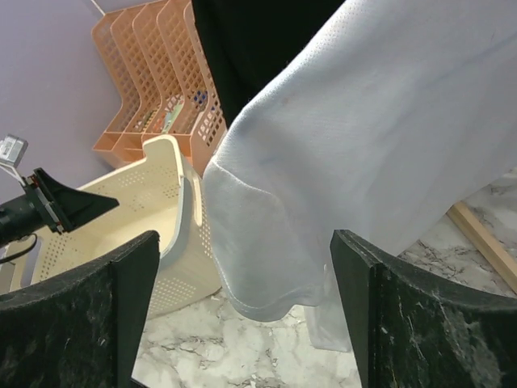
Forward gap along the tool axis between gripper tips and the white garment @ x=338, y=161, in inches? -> ~2.0 in
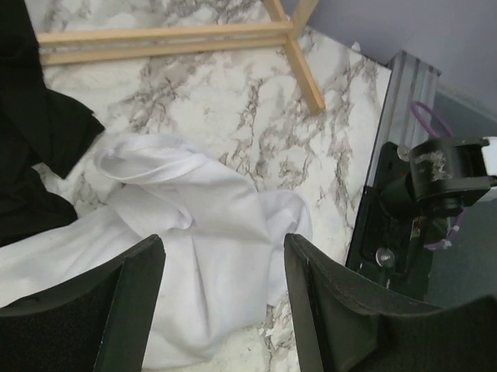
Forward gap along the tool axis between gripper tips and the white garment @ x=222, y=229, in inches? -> ~4.9 in
